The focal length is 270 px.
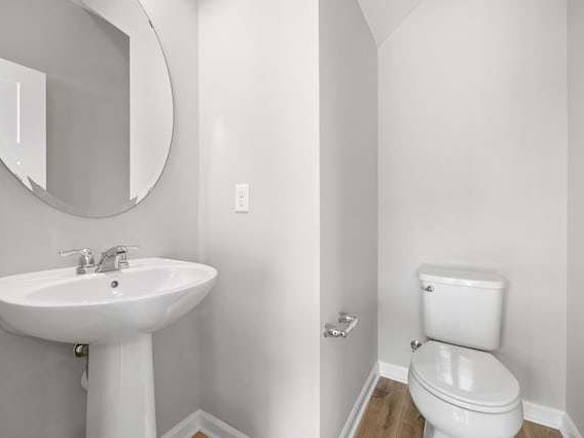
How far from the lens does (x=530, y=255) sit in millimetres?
1435

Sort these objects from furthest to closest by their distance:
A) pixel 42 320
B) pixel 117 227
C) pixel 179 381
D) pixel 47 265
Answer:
pixel 179 381, pixel 117 227, pixel 47 265, pixel 42 320

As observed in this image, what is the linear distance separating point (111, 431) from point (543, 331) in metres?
1.90

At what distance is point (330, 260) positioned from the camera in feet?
3.55

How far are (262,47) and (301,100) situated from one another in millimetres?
316

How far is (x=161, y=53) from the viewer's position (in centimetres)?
116

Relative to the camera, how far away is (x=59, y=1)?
2.94 feet

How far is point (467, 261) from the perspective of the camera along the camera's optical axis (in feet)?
5.10

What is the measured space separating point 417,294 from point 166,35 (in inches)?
73.9

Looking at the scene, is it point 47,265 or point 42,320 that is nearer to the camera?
point 42,320

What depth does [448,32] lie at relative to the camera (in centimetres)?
160

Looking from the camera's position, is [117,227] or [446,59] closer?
[117,227]

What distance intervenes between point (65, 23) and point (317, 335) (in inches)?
54.6

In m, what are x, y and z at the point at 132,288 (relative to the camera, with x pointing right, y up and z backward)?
(-0.54, -0.23, -0.91)

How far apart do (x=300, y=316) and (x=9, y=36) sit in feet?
4.19

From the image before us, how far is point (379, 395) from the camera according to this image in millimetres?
1605

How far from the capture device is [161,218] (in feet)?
3.86

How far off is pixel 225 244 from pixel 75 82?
80 cm

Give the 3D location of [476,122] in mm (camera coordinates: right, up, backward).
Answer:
(1024, 533, -1544)

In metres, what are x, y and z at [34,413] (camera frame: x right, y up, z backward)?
(-0.79, -0.60, -0.83)

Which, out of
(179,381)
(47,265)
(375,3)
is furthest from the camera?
(375,3)

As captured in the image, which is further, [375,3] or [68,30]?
[375,3]

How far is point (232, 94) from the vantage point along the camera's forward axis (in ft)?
3.99
